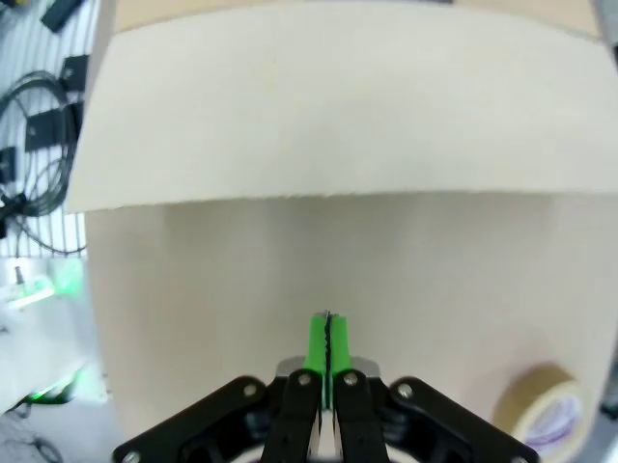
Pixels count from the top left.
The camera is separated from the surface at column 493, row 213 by 0.286 metres.
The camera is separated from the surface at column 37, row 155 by 0.418 metres.
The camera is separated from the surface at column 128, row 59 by 0.165 metres.
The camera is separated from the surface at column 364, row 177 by 0.148 metres.
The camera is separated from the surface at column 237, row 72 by 0.160 metres.
